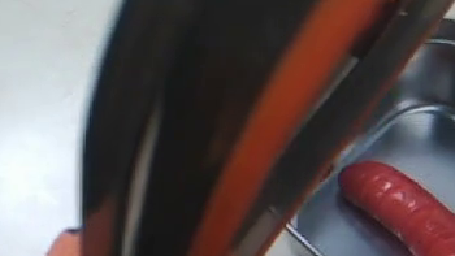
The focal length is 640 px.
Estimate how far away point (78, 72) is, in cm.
47.7
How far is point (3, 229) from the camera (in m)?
0.407
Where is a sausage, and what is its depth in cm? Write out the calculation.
Pixel: (423, 234)
Endpoints: (409, 251), (451, 211)
Apparent size = sqrt((451 - 409)^2 + (251 - 211)^2) = 58 px
True size: about 2.9 cm
Depth = focal length * true size / apparent size = 640 * 2.9 / 58 = 32.0 cm
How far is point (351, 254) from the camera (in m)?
0.338
